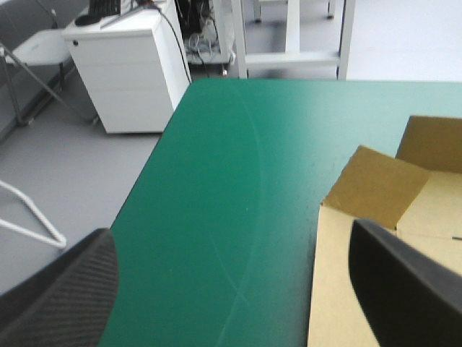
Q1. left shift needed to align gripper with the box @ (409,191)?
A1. no

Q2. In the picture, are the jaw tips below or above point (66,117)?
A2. below

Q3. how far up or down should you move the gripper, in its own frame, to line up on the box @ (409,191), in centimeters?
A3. down by 10.7 centimeters

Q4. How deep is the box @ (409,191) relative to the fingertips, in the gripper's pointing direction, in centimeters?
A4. 25.5 centimeters

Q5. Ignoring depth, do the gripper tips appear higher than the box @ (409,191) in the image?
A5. no

